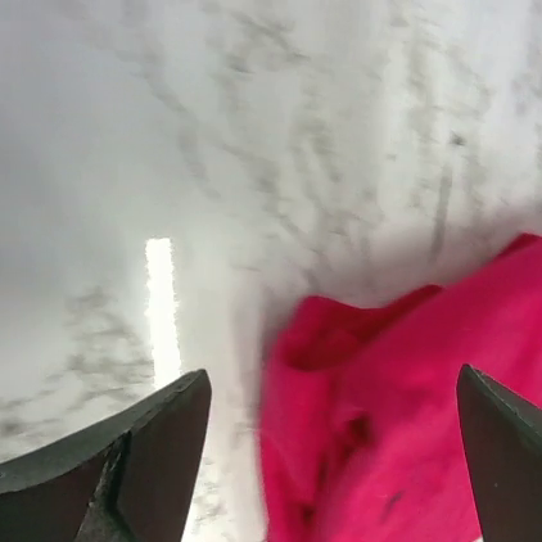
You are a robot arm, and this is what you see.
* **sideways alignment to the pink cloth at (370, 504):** 0.7 inches to the right
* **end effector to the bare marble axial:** 2.0 inches
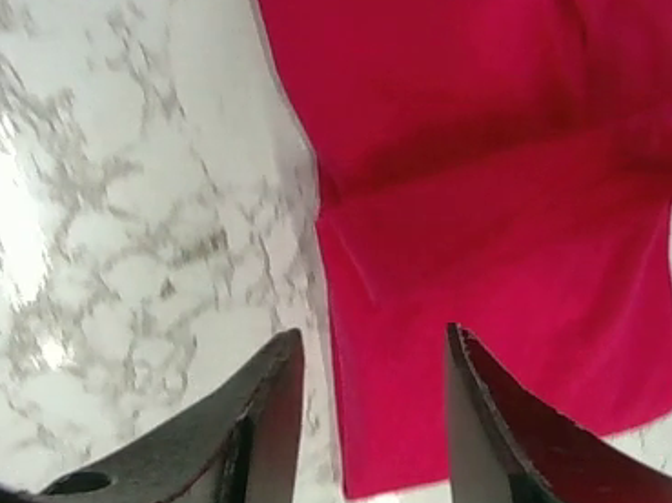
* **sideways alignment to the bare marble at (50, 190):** 4.6 inches to the left
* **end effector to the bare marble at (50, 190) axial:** 3.9 inches
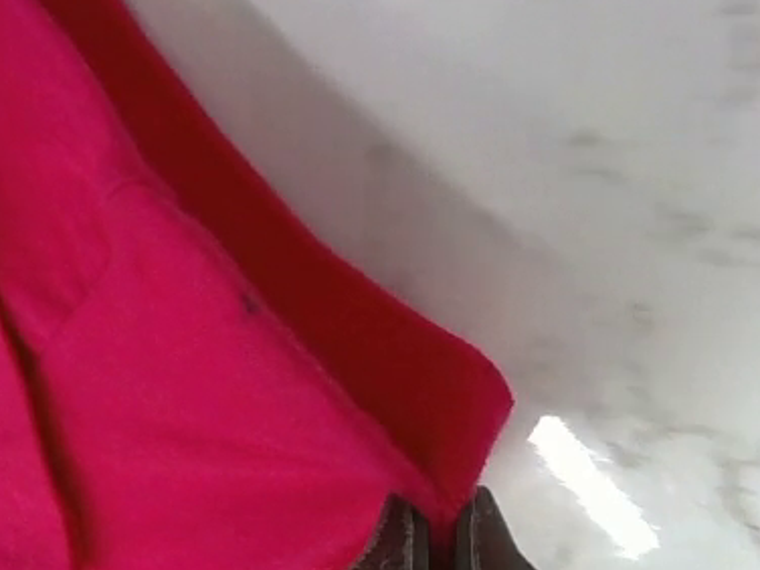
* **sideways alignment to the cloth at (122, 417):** 3.1 inches to the left
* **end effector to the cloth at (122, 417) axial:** 1.5 inches
